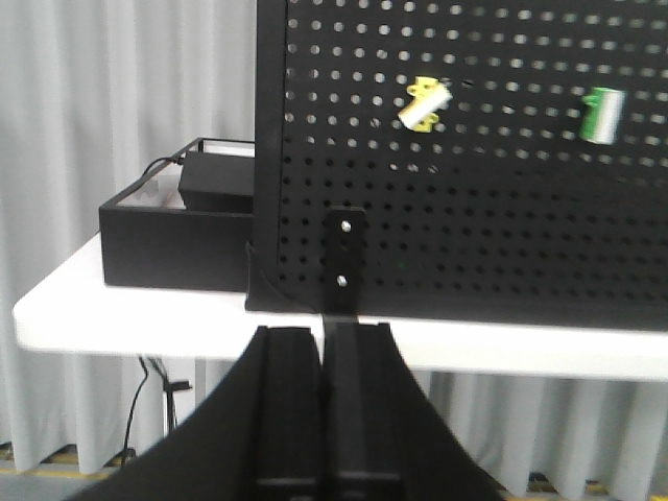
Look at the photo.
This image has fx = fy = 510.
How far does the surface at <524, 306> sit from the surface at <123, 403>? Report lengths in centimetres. 114.5
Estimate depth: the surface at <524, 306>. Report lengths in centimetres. 42.9
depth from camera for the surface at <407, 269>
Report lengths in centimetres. 41.7
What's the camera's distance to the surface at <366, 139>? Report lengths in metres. 0.385
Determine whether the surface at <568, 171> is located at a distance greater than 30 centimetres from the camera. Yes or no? yes
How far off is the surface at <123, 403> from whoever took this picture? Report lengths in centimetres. 128.9
